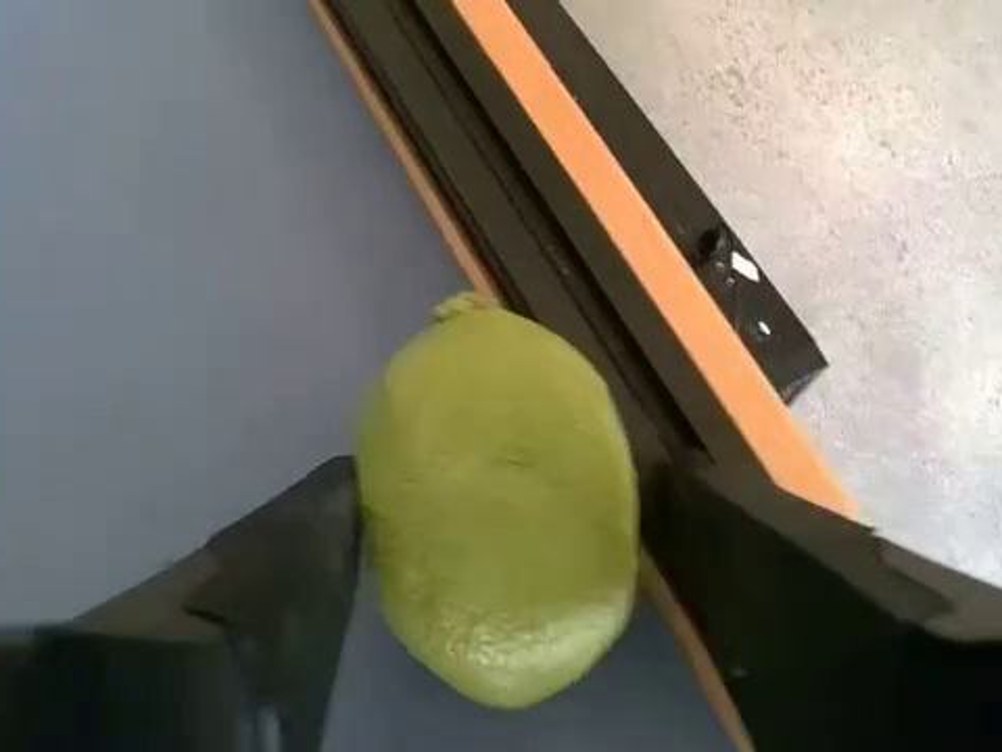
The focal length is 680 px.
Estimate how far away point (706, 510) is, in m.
0.092
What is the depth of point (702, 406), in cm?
10.8
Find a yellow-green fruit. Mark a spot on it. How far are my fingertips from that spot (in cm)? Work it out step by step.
Where the fingertips would meet: at (503, 494), depth ~ 10.9 cm
Yellow-green fruit: at (493, 456), depth ~ 9.3 cm
Ahead = object depth - fingertip depth = 9.3 - 10.9 = -1.6 cm
Right of the fingertips ~ -0.3 cm
Down from the fingertips ~ -0.8 cm
Total distance = sqrt(ahead**2 + right**2 + down**2) = sqrt((-1.6)**2 + (-0.3)**2 + (-0.8)**2) = 1.8 cm
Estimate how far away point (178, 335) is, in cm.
14.5
